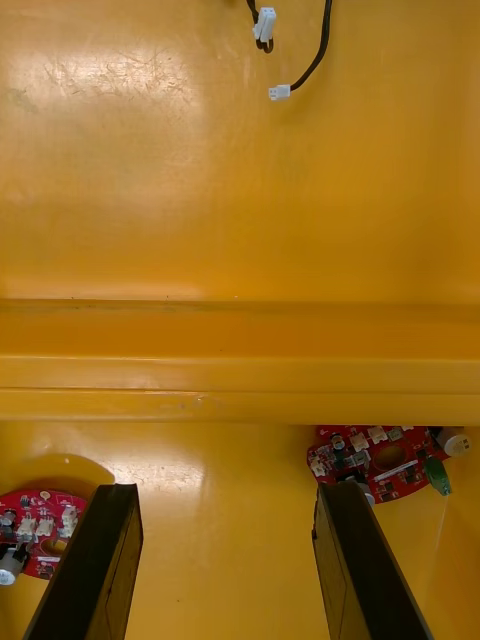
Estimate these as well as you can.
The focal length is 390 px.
What's the distance from my viewpoint to the spot at pixel (417, 405)? Roughly is fine.
Answer:
It's roughly 16 centimetres from the lens.
Of the spot at pixel (419, 526) and the spot at pixel (101, 408), which lies nearer to the camera?
Answer:
Should be the spot at pixel (101, 408).
From the camera, how far is the spot at pixel (355, 387)? Roughly is fine.
Answer:
16 centimetres.
Tell me the distance from the viewpoint to the spot at pixel (41, 266). Roughly is fine.
Answer:
The camera is 21 centimetres from the spot at pixel (41, 266).
Determine whether the spot at pixel (206, 470) or the spot at pixel (181, 217) is closer to the camera.
Answer:
The nearer one is the spot at pixel (181, 217).
Distance from the spot at pixel (41, 266) to the spot at pixel (417, 405)? Roughly is fine.
Answer:
Roughly 19 centimetres in a straight line.
Based on this photo, what's the distance between the spot at pixel (206, 470) and the spot at pixel (181, 217)? Roughly is fine.
Answer:
Looks like 15 centimetres.
